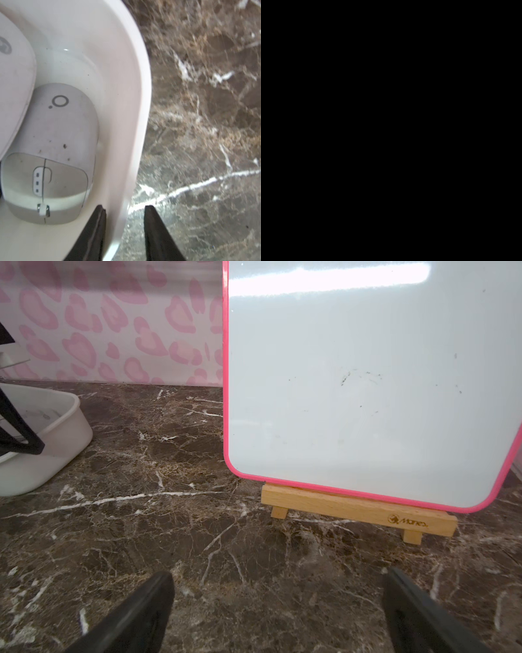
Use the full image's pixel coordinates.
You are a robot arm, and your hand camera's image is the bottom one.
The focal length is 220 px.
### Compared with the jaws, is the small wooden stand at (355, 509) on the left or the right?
right

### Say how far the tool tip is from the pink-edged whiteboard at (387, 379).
0.187 m

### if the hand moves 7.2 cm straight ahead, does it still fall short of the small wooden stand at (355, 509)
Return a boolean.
true

